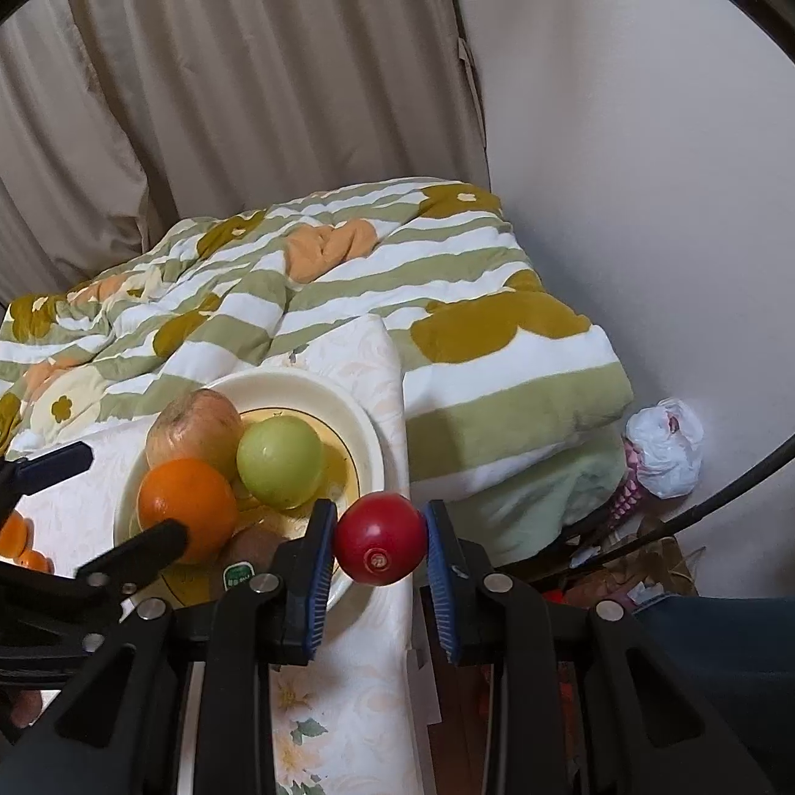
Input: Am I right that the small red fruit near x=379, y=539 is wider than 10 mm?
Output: Yes.
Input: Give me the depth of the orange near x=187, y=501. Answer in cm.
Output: 16.7 cm.
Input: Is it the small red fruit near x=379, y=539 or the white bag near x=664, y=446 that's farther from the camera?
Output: The white bag.
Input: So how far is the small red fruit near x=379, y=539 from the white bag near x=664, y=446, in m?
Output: 0.573 m.
